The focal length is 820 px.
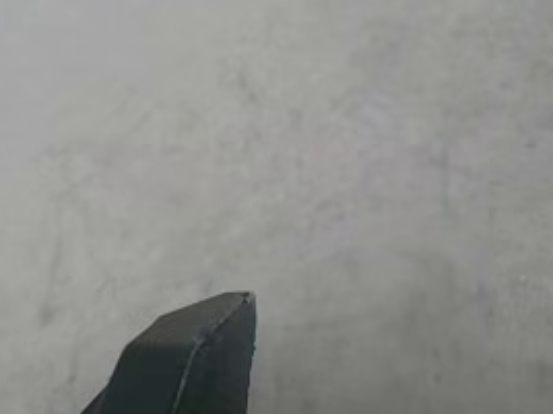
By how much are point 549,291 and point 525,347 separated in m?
0.010

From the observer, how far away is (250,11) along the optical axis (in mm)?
173

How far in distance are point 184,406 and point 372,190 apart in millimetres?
64

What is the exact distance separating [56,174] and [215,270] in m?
0.041

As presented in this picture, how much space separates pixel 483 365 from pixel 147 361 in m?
0.046

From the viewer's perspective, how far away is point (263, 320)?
0.400 feet

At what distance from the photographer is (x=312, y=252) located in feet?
0.422

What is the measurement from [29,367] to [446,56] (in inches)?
3.53

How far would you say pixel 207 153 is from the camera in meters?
0.148

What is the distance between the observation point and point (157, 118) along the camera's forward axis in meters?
0.157

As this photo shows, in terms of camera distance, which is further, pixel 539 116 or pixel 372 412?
pixel 539 116

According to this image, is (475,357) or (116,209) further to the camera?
(116,209)

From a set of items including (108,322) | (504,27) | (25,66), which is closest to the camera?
(108,322)

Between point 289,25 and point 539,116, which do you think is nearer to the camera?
point 539,116

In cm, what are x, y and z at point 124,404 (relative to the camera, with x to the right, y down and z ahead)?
(-1.4, 1.8, 7.6)

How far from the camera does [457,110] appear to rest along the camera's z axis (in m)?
0.141

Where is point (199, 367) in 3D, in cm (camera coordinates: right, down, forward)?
(-0.8, 1.7, 8.7)

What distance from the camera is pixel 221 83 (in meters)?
0.159

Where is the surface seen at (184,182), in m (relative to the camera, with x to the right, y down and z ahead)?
(-0.016, -0.004, 0.144)

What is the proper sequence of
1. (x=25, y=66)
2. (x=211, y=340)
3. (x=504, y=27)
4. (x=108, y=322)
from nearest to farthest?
(x=211, y=340), (x=108, y=322), (x=504, y=27), (x=25, y=66)

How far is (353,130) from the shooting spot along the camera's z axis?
14.4 centimetres

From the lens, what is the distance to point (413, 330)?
0.370 ft

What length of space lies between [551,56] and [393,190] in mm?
40
